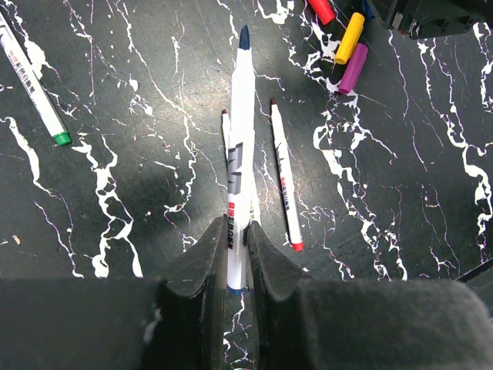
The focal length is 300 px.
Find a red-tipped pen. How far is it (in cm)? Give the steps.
Location: (283, 173)
Edges: (273, 97), (298, 251)
Size in the image = sqrt((298 - 273)^2 + (251 - 97)^2) = 156 px
Physical size: about 13.5 cm
Depth = focal length * physical size / size in the image = 300 * 13.5 / 156 = 26.0 cm
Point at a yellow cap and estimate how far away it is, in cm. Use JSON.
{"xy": [349, 37], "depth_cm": 25.6}
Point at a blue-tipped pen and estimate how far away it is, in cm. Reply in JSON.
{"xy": [242, 116], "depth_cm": 10.5}
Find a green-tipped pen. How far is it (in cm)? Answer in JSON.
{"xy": [35, 89], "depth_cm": 20.8}
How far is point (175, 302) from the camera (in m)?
0.044
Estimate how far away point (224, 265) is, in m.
0.126
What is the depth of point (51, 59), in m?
0.217
